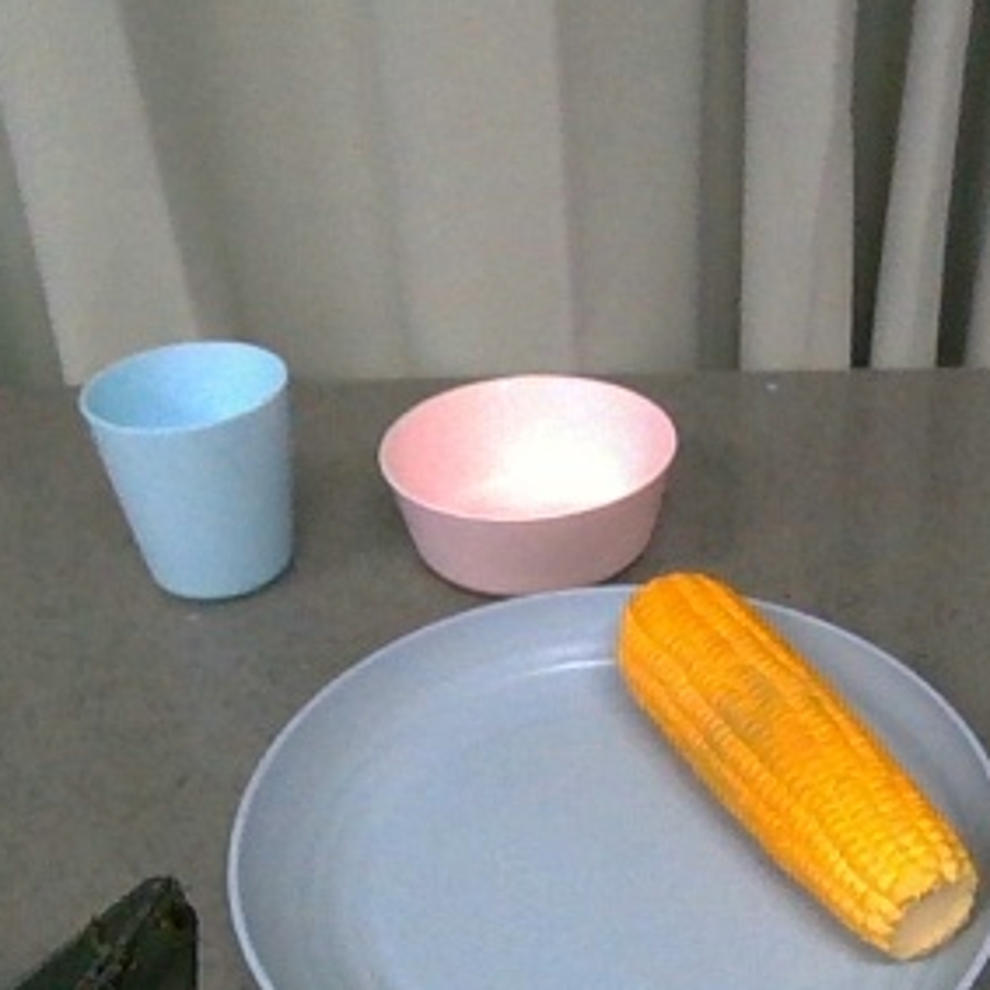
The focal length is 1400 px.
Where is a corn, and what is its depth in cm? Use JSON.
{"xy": [788, 757], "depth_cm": 40.6}
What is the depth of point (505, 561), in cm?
54.6
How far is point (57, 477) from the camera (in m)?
0.658
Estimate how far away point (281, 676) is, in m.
0.523
